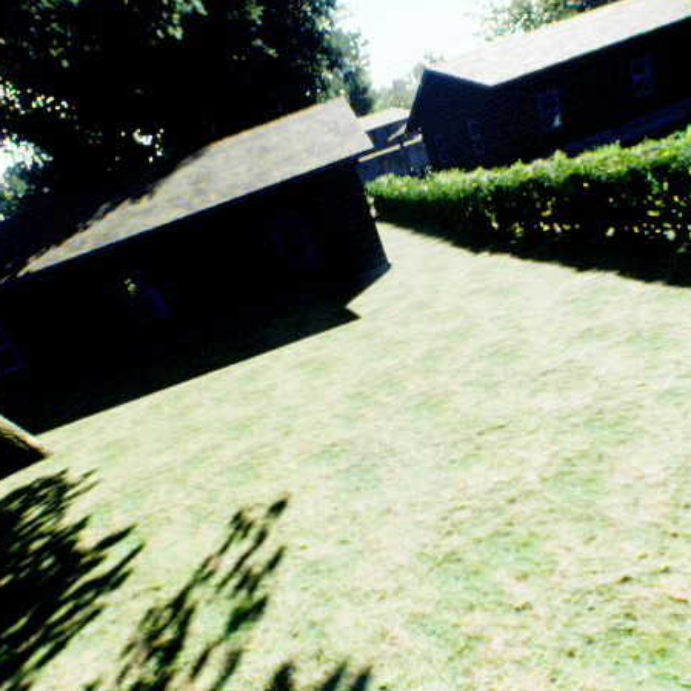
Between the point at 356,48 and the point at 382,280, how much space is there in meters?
31.7

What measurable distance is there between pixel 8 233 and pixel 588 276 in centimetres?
1944

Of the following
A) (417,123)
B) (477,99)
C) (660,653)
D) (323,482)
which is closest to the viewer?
(660,653)

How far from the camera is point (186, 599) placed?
4891 millimetres

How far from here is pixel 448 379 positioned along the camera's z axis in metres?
7.08

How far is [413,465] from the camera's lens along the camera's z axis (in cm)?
544

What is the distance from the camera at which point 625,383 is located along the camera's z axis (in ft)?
17.2

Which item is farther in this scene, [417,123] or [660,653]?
[417,123]

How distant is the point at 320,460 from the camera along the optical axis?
634 centimetres

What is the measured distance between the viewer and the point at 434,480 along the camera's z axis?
16.5ft

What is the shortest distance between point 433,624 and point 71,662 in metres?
3.45

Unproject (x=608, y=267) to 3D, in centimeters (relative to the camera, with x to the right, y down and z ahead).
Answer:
(500, -149, 886)

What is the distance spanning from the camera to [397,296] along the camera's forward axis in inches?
495

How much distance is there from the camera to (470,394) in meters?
6.42

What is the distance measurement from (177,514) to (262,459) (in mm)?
1236

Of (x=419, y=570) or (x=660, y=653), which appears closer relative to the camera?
(x=660, y=653)

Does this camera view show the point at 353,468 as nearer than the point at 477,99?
Yes

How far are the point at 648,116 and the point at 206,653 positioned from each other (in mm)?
27706

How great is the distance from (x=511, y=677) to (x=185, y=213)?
45.8ft

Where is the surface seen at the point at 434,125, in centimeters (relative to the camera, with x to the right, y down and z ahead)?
(530, -1274, 2839)

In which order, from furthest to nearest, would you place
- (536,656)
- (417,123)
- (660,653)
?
(417,123) → (536,656) → (660,653)

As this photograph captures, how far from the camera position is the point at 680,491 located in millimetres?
3643

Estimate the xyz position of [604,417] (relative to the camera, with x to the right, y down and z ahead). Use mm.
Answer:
(2713, 756, 4864)
